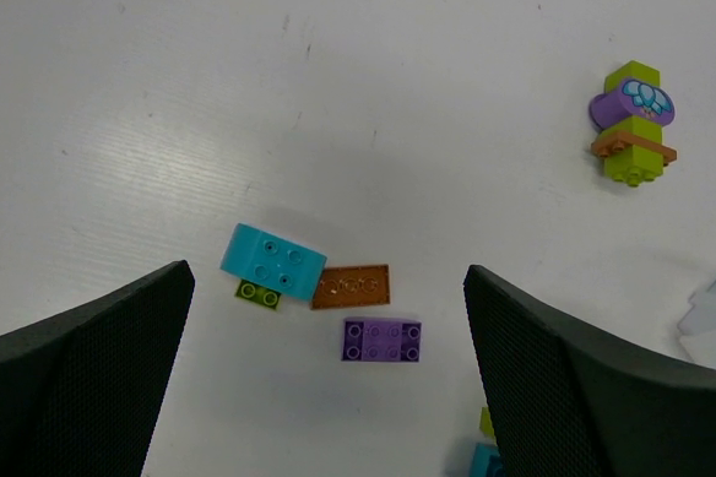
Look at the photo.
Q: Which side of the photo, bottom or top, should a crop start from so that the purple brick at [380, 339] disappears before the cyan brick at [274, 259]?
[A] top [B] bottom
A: [B]
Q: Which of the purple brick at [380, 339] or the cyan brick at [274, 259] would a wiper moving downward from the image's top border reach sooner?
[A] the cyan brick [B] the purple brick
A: [A]
